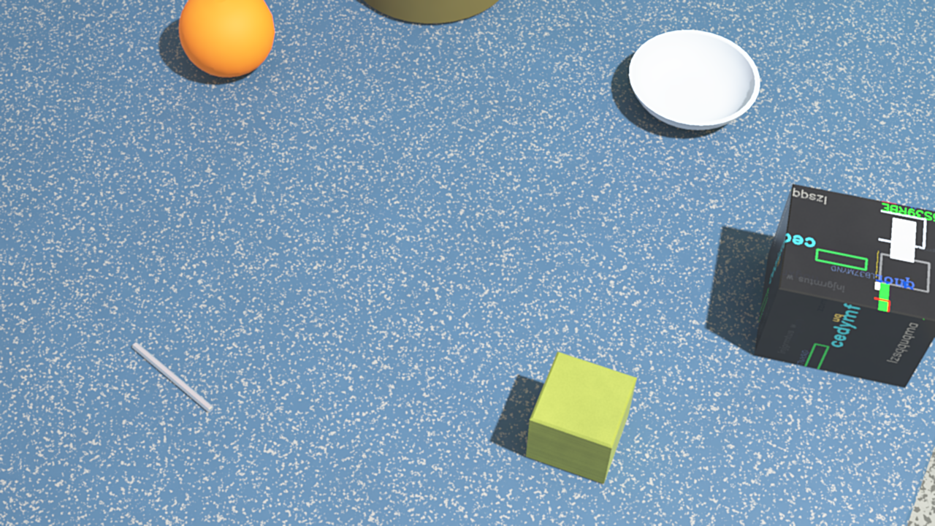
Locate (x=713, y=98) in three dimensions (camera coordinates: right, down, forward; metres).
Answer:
(0.170, -0.113, 0.868)

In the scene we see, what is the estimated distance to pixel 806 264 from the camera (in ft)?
2.308

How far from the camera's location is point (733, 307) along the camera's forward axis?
2.536 ft

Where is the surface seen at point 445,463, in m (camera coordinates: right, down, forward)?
(-0.013, 0.113, 0.711)

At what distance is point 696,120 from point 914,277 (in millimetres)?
210

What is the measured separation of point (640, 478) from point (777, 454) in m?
0.081

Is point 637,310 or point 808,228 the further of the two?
point 637,310

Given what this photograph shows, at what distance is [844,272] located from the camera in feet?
2.298

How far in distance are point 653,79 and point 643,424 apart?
0.269 metres

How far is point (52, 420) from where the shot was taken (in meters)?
0.725

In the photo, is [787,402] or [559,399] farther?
[787,402]

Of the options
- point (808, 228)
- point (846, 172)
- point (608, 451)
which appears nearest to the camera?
point (608, 451)

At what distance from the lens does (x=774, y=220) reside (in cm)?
81.2

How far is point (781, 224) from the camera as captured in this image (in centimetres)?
75.3

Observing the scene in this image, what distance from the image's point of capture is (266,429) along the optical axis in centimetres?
72.3

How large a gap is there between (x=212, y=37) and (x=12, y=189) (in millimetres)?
164

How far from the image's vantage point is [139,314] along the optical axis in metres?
0.767
